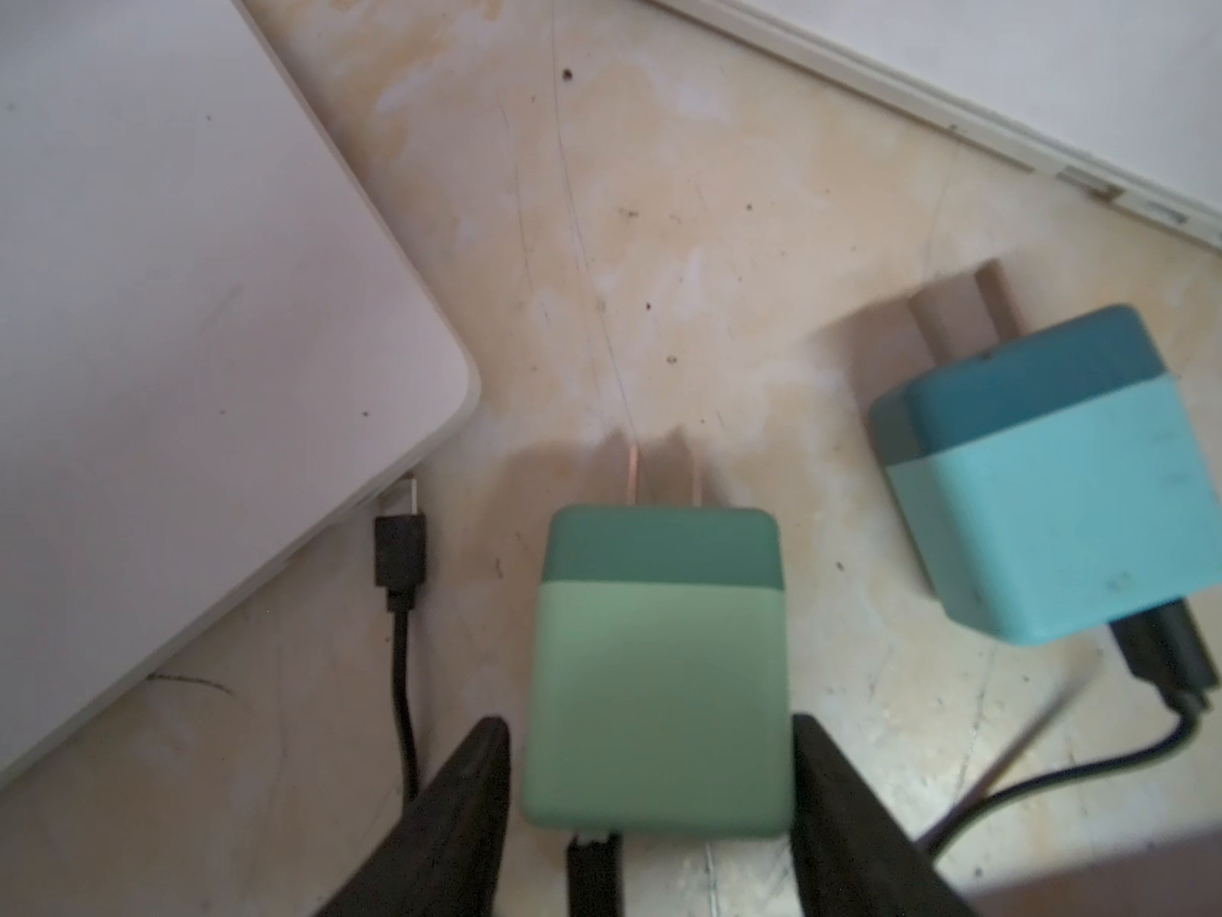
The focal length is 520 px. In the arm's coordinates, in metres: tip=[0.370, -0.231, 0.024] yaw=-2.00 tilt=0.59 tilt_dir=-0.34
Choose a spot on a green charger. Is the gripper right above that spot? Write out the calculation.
Green charger: pixel (661, 674)
Spot straight below the gripper: (640, 744)
Error right in the image ≈ 0.004 m
Error up in the image ≈ 0.016 m
Image right, in the arm's axes = (cos(yaw), sin(yaw)) = (cos(-2.00), sin(-2.00)) = (-0.416, -0.909)
Image up, in the arm's axes = (-sin(yaw), cos(yaw)) = (0.909, -0.416)
Move = error right × image right + error up × image up = 0.004 × (-0.416, -0.909) + 0.016 × (0.909, -0.416) = (0.013, -0.010) m
Goal = tip + move = (0.370, -0.231) + (0.013, -0.010) = (0.383, -0.241) m
Length of the move = √(0.013² + (-0.010)²) = 0.016 m
Lined up (within 0.02 m)? 0.016 < 0.02, so yes
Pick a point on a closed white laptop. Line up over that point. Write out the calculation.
Closed white laptop: pixel (140, 317)
Spot straight below the gripper: (640, 744)
Error right in the image ≈ -0.106 m
Error up in the image ≈ 0.079 m
Image right, in the arm's axes = (cos(yaw), sin(yaw)) = (cos(-2.00), sin(-2.00)) = (-0.416, -0.909)
Image up, in the arm's axes = (-sin(yaw), cos(yaw)) = (0.909, -0.416)
Move = error right × image right + error up × image up = -0.106 × (-0.416, -0.909) + 0.079 × (0.909, -0.416) = (0.116, 0.063) m
Goal = tip + move = (0.370, -0.231) + (0.116, 0.063) = (0.486, -0.168) m
Length of the move = √(0.116² + 0.063²) = 0.132 m
Lined up already (within 0.02 m)? 0.132 ≥ 0.02, so no
